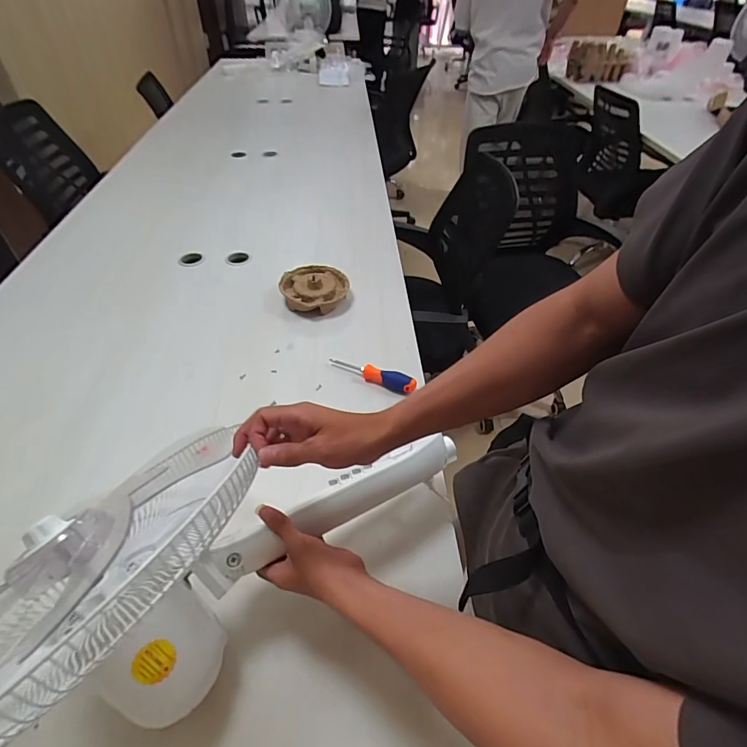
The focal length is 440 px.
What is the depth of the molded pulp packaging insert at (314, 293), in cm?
106.9
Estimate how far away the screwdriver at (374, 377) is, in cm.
87.9
